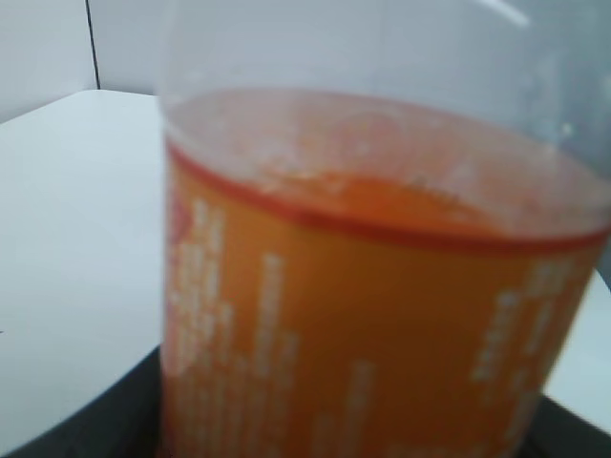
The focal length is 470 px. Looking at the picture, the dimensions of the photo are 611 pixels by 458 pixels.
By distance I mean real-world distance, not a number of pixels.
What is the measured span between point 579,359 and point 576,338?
1.9 cm

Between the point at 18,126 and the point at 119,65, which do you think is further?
the point at 119,65

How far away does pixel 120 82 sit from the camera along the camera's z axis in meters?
0.686

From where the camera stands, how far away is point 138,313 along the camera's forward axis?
11.49 inches

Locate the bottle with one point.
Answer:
[383,315]

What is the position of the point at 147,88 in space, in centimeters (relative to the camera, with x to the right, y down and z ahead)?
(-22.8, -18.0, 68.0)

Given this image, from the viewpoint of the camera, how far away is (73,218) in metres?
0.381

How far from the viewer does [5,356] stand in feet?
0.847

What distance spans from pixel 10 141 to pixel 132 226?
23.4 cm

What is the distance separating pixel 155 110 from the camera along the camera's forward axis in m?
0.617

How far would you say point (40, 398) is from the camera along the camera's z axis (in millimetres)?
236

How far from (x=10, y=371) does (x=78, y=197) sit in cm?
19.3

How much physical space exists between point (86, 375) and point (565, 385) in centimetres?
25.8

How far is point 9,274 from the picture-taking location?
31.7 centimetres

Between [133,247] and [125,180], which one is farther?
[125,180]

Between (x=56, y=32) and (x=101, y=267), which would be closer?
(x=101, y=267)

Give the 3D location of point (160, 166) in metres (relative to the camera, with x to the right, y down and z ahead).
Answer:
(-0.145, -0.047, 0.473)

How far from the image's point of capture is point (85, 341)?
0.271 metres
